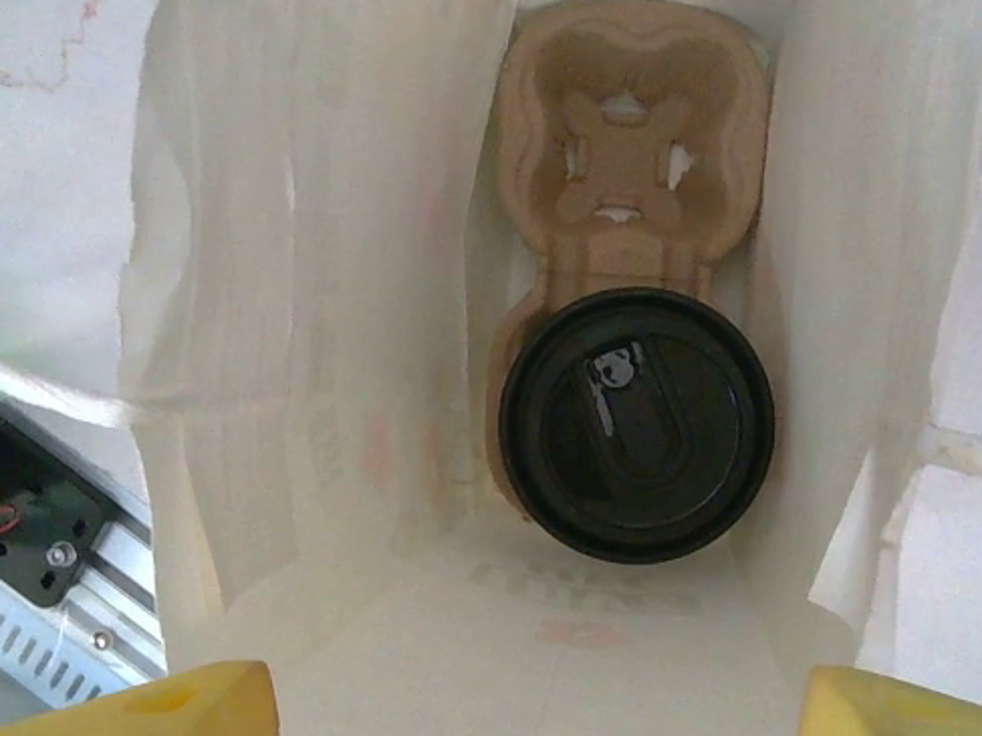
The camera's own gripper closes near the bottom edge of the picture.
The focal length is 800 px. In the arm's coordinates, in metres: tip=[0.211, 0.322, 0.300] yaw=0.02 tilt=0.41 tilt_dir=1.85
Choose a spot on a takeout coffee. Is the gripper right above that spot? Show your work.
Takeout coffee: pixel (636, 426)
Where the gripper would land: (590, 492)
Gap right in the image: about 0.014 m
Gap up in the image: about 0.021 m
Image right, in the arm's axes = (cos(yaw), sin(yaw)) = (cos(0.02), sin(0.02)) = (1.000, 0.020)
Image up, in the arm's axes = (-sin(yaw), cos(yaw)) = (-0.020, 1.000)
Move = gap right * image right + gap up * image up = 0.014 * (1.000, 0.020) + 0.021 * (-0.020, 1.000) = (0.014, 0.021) m
Goal = tip + move = (0.211, 0.322) + (0.014, 0.021) = (0.225, 0.343) m
Distance to move = sqrt(0.014^2 + 0.021^2) = 0.025 m
Lined up (within 0.02 m)? 0.025 >= 0.02, so no
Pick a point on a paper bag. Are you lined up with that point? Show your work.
Paper bag: pixel (321, 339)
Where the gripper would land: (590, 492)
Gap right in the image: about -0.063 m
Gap up in the image: about 0.045 m
Image right, in the arm's axes = (cos(yaw), sin(yaw)) = (cos(0.02), sin(0.02)) = (1.000, 0.020)
Image up, in the arm's axes = (-sin(yaw), cos(yaw)) = (-0.020, 1.000)
Move = gap right * image right + gap up * image up = -0.063 * (1.000, 0.020) + 0.045 * (-0.020, 1.000) = (-0.064, 0.044) m
Goal = tip + move = (0.211, 0.322) + (-0.064, 0.044) = (0.147, 0.366) m
Distance to move = sqrt((-0.064)^2 + 0.044^2) = 0.078 m
Lined up (within 0.02 m)? 0.078 >= 0.02, so no
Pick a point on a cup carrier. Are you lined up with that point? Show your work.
Cup carrier: pixel (636, 126)
Where the gripper would land: (590, 492)
Gap right in the image: about 0.014 m
Gap up in the image: about 0.146 m
Image right, in the arm's axes = (cos(yaw), sin(yaw)) = (cos(0.02), sin(0.02)) = (1.000, 0.020)
Image up, in the arm's axes = (-sin(yaw), cos(yaw)) = (-0.020, 1.000)
Move = gap right * image right + gap up * image up = 0.014 * (1.000, 0.020) + 0.146 * (-0.020, 1.000) = (0.011, 0.146) m
Goal = tip + move = (0.211, 0.322) + (0.011, 0.146) = (0.222, 0.468) m
Distance to move = sqrt(0.011^2 + 0.146^2) = 0.146 m
Lined up (within 0.02 m)? 0.146 >= 0.02, so no
